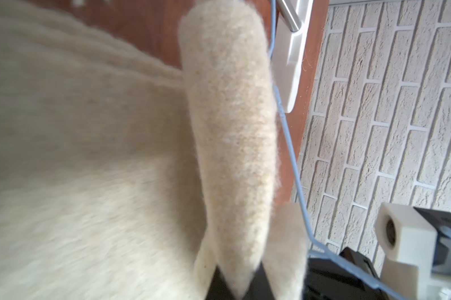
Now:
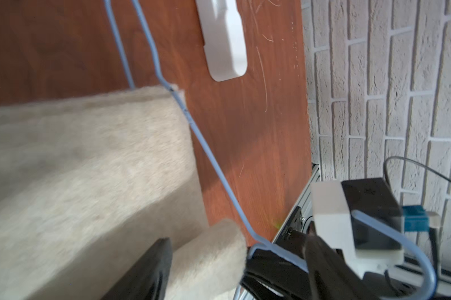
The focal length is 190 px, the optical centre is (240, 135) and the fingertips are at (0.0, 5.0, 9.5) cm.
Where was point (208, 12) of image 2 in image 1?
[282, 58]
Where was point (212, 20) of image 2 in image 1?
[284, 64]
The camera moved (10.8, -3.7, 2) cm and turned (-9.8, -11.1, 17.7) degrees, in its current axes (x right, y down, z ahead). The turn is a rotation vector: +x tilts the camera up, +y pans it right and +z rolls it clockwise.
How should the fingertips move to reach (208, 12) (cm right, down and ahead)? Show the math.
Same point in image 1: (282, 58)
Lens distortion: small
Corrected for the turn = (282, 58) rotated by (9.8, 11.1, -17.7) degrees = (293, -6)
Shift in x = 293 - 208 = 85 px
Pixels from centre = 293 - 240 = 53 px
Depth = (focal length · move right - pixels from centre · move ahead) / shift = (190 · 10.8 - 53 · 2) / 85 = (2052 - 106) / 85 = 1946 / 85 = 22.9 cm
Right of the camera ≈ -3.8 cm
Down from the camera ≈ -14.0 cm
Offset = (right, down, depth) - fingertips = (-3.8, -14.0, 22.9) - (0.0, 5.0, 9.5) = (-3.8, -19.0, 13.4) cm
Between the fingers? no
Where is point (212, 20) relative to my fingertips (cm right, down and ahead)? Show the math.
Same point in image 1: (284, 64)
Lens distortion: small
Corrected for the turn = (284, 64) rotated by (9.8, 11.1, -17.7) degrees = (297, 1)
Shift in x = 297 - 212 = 85 px
Pixels from centre = 297 - 240 = 57 px
Depth = (focal length · move right - pixels from centre · move ahead) / shift = (190 · 10.8 - 57 · 2) / 85 = (2052 - 114) / 85 = 1938 / 85 = 22.8 cm
Right of the camera ≈ -3.4 cm
Down from the camera ≈ -13.0 cm
Offset = (right, down, depth) - fingertips = (-3.4, -13.0, 22.8) - (0.0, 5.0, 9.5) = (-3.4, -18.0, 13.3) cm
Between the fingers? no
